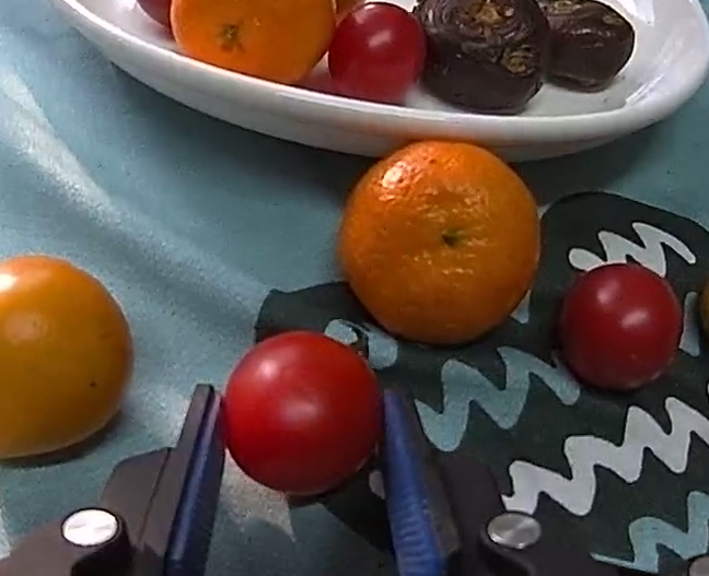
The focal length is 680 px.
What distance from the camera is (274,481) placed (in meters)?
0.114

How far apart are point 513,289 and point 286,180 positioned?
0.073 metres

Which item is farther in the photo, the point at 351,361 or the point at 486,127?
the point at 486,127

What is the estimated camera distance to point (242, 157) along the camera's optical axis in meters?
0.185

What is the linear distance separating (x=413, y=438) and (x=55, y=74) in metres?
0.168

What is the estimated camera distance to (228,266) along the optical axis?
154mm

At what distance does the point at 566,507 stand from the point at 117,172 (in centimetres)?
14.3

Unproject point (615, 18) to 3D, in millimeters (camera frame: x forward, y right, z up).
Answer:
(209, 93, 92)

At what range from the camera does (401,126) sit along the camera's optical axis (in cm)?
14.8

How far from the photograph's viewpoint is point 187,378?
0.466 ft

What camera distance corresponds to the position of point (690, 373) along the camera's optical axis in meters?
0.163

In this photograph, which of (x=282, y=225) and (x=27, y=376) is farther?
(x=282, y=225)

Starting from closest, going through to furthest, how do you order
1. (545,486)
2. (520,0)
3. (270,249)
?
(545,486) → (270,249) → (520,0)

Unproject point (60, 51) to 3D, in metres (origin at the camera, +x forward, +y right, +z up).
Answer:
(0.203, -0.099, 0.079)

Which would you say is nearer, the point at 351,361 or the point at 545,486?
the point at 351,361

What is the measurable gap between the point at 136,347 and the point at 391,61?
0.104m

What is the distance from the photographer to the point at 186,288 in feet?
0.491

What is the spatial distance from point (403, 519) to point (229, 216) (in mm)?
98

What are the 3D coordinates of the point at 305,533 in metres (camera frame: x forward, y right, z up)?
(0.126, -0.009, -0.049)

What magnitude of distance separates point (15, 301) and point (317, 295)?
0.070 meters

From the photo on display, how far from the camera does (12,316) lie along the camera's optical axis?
0.355ft

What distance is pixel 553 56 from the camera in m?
0.207

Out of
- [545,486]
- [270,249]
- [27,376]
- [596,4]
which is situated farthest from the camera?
[596,4]
